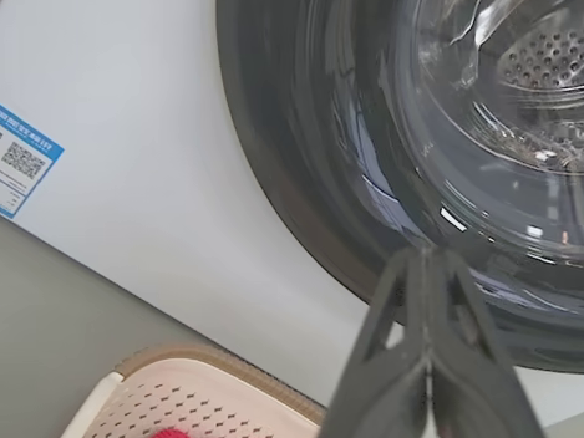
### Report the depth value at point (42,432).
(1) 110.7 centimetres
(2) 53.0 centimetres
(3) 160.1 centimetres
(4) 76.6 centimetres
2

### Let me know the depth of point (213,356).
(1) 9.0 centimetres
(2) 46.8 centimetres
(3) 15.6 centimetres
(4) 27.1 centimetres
2

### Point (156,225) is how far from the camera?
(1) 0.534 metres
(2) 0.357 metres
1

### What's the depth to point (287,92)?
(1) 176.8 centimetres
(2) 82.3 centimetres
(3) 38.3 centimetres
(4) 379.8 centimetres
3

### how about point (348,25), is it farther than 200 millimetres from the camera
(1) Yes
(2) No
1

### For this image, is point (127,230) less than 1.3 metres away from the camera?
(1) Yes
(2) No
1

